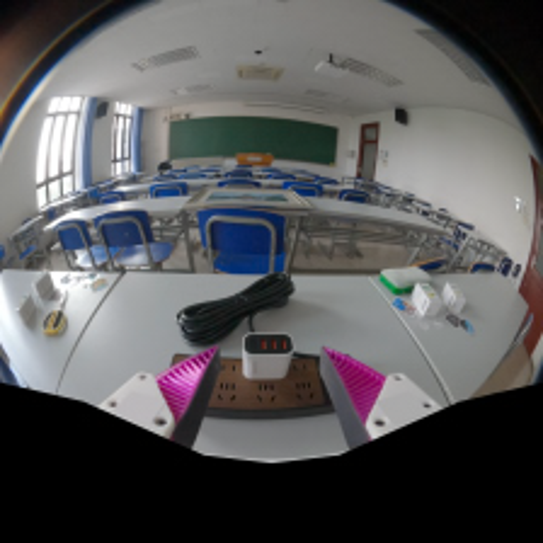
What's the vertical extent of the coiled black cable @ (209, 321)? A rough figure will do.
~5 cm
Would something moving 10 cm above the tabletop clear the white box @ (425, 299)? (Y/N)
Y
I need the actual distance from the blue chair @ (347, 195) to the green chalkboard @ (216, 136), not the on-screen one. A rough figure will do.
~556 cm
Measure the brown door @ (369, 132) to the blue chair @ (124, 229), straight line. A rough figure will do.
~695 cm
